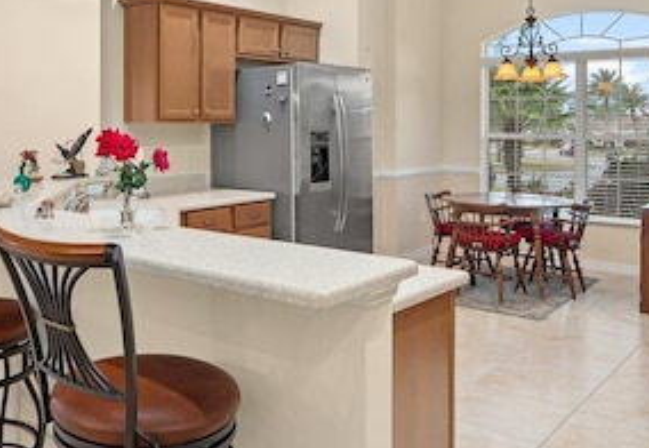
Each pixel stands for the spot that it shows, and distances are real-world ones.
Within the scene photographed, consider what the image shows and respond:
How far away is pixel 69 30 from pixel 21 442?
4.14m

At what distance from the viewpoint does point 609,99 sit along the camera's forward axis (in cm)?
736

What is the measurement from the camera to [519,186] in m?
7.79

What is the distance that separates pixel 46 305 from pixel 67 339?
0.09 m

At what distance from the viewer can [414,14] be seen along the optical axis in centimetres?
736

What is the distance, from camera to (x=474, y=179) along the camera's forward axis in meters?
7.95

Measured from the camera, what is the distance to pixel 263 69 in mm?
4830

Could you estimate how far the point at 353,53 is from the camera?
5.60m

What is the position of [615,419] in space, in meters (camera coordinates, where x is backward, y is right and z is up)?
(-3.85, 1.28, -0.86)

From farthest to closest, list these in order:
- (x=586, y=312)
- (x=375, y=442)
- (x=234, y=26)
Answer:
1. (x=586, y=312)
2. (x=234, y=26)
3. (x=375, y=442)

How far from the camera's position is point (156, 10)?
13.7ft

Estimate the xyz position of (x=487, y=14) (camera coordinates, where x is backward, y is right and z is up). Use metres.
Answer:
(-7.63, 1.64, 2.18)

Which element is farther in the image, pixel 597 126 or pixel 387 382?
pixel 597 126

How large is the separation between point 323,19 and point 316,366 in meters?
4.29

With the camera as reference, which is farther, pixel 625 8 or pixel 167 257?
pixel 625 8

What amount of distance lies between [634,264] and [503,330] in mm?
2689

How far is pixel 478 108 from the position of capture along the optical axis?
25.6 ft

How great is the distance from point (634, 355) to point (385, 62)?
134 inches

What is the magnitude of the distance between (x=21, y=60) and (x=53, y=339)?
15.5ft

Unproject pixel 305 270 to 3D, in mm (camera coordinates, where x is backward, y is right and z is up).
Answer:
(-1723, -56, -104)

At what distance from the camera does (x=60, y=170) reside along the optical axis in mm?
4821

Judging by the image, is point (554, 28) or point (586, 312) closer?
point (586, 312)

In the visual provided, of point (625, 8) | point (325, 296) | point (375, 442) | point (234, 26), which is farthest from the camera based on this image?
point (625, 8)
